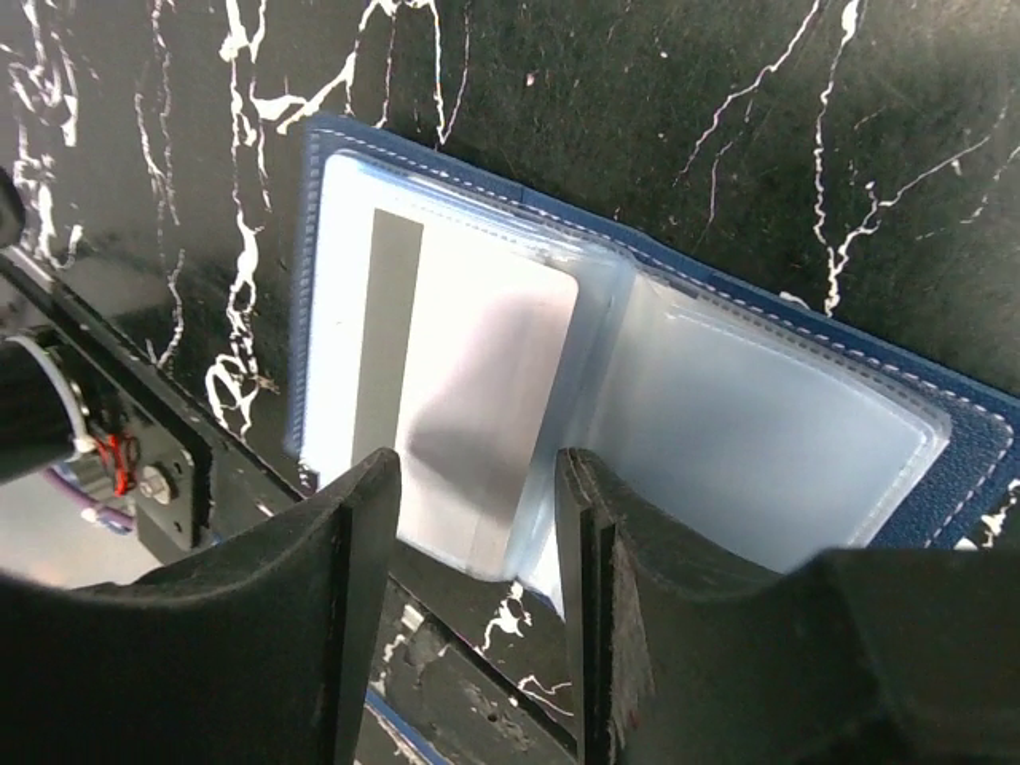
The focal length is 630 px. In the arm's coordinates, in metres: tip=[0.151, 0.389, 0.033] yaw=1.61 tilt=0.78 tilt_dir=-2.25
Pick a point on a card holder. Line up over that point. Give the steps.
Card holder: pixel (486, 325)
Where the gripper would land: (481, 456)
Gap right in the picture ~ 0.002 m
Gap up in the picture ~ 0.033 m
Picture right, in the arm's axes = (cos(yaw), sin(yaw)) = (cos(1.61), sin(1.61)) = (-0.039, 0.999)
Picture up, in the arm's axes = (-sin(yaw), cos(yaw)) = (-0.999, -0.039)
Move = gap right * picture right + gap up * picture up = 0.002 * (-0.039, 0.999) + 0.033 * (-0.999, -0.039) = (-0.033, 0.001) m
Goal = tip + move = (0.151, 0.389) + (-0.033, 0.001) = (0.118, 0.390) m
Length of the move = sqrt((-0.033)**2 + 0.001**2) = 0.033 m
Lined up already (within 0.02 m)? 0.033 >= 0.02, so no
